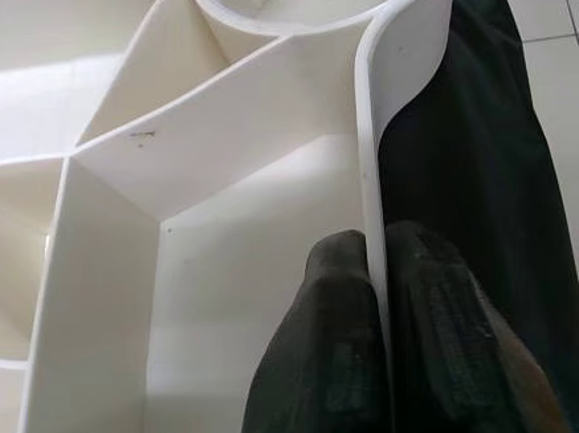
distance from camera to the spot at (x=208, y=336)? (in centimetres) 13 centimetres
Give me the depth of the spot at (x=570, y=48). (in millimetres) 875 millimetres
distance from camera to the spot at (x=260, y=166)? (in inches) 6 inches
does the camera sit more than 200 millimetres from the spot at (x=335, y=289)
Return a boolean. false
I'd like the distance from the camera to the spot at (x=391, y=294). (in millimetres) 75 millimetres
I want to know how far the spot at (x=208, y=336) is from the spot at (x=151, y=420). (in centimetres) 2 centimetres
